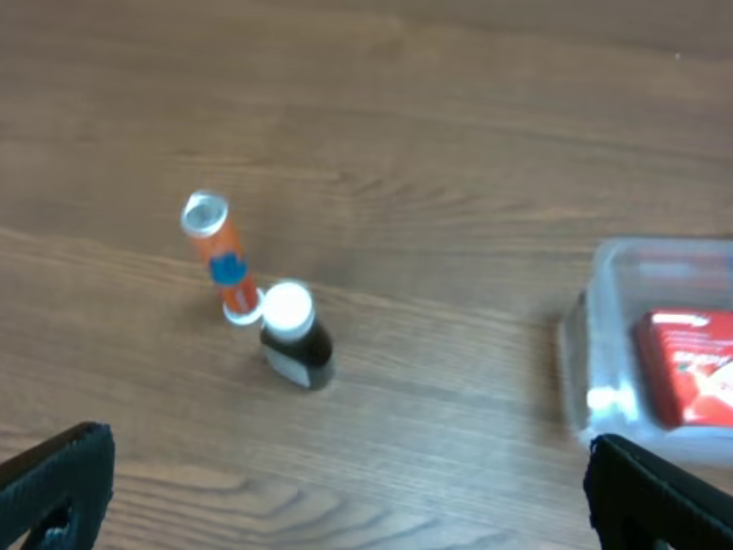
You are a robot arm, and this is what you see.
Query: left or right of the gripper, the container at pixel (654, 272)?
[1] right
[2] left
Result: 1
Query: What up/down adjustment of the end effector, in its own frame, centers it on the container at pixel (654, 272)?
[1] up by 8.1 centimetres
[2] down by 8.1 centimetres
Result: 2
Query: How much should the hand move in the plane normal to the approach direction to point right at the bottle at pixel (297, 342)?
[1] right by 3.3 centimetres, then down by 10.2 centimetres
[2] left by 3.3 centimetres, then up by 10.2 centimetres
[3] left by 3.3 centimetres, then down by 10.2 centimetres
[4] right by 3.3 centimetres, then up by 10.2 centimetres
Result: 3
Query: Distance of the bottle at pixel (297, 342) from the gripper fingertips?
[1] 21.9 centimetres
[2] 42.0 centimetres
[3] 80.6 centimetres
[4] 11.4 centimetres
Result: 1
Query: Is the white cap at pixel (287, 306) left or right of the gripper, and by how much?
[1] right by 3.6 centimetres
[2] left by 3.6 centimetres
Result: 2
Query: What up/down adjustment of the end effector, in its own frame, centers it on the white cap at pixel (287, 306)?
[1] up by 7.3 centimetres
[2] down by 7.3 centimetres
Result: 2
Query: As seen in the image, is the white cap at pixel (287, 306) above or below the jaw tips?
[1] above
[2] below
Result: 1
